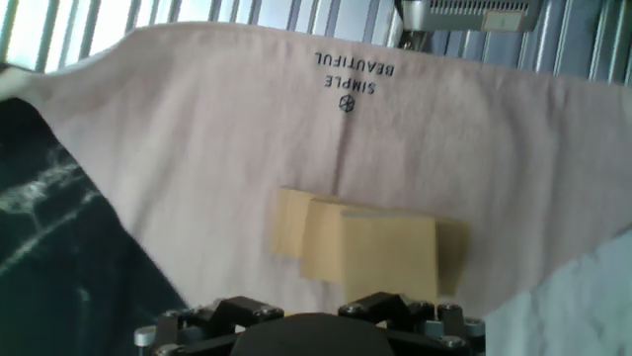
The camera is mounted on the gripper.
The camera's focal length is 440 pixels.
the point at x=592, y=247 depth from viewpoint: 18.6 in.
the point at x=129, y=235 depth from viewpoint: 17.7 in.
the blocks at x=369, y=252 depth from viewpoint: 11.7 in.
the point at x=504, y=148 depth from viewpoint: 18.4 in.
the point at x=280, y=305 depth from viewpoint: 18.0 in.
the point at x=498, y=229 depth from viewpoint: 18.5 in.
